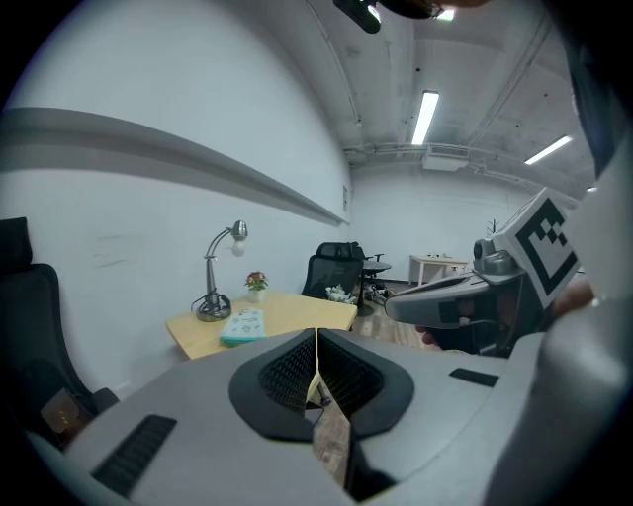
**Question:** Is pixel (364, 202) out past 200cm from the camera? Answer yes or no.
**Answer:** Yes.

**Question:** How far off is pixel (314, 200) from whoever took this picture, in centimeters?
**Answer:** 170.8cm.

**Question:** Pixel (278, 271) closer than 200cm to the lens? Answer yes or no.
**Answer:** Yes.

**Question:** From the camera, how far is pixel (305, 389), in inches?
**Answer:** 3.1in.

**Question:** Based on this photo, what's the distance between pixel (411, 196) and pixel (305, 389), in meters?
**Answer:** 4.351m.

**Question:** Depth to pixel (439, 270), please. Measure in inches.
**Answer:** 120.0in.

